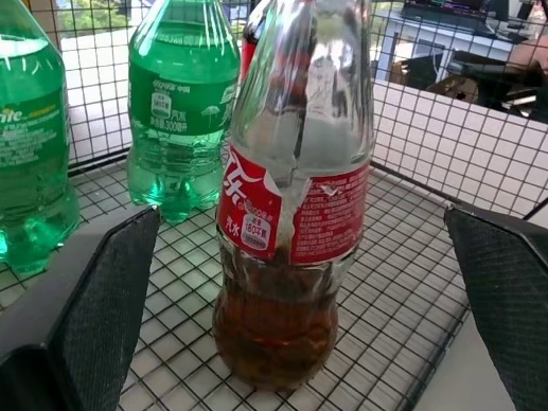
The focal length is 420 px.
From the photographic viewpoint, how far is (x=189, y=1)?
0.208 meters

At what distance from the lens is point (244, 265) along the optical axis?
15.5 centimetres

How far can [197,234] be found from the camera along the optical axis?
10.40 inches

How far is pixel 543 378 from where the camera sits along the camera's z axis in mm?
68

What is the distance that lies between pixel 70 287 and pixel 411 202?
301mm

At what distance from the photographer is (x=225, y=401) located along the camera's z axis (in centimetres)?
17.7

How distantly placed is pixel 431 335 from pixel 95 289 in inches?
7.72

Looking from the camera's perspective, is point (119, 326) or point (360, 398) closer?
point (119, 326)

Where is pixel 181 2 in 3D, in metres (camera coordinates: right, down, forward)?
(-0.047, -0.103, 0.208)

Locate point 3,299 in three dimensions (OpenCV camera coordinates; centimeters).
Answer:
(-13.1, 4.6, 20.2)

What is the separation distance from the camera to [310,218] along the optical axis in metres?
0.136

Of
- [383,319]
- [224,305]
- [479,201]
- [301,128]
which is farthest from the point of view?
[479,201]

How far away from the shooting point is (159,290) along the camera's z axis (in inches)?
8.80

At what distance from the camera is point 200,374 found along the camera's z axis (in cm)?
18.6

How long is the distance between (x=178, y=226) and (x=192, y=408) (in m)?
0.122

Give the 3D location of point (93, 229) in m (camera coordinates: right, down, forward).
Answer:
(-0.034, 0.004, 0.078)

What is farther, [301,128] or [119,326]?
[301,128]

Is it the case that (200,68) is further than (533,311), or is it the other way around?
(200,68)

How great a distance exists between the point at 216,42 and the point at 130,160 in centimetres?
9.3

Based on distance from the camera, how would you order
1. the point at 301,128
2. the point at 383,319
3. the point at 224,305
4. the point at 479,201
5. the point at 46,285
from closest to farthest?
the point at 46,285
the point at 301,128
the point at 224,305
the point at 383,319
the point at 479,201

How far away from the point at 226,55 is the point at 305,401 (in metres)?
0.174

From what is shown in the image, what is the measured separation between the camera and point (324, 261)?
0.146m

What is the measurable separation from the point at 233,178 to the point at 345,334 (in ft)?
0.376
